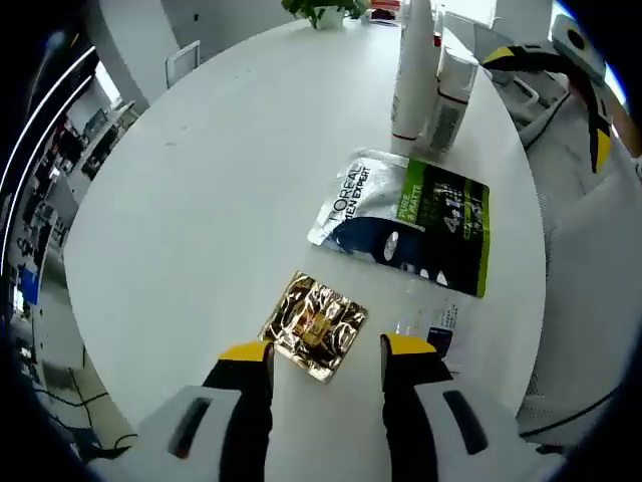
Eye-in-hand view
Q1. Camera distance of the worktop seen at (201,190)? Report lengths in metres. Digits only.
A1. 0.222

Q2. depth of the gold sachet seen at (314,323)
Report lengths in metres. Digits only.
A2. 0.149

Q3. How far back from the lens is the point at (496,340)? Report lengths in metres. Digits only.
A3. 0.120

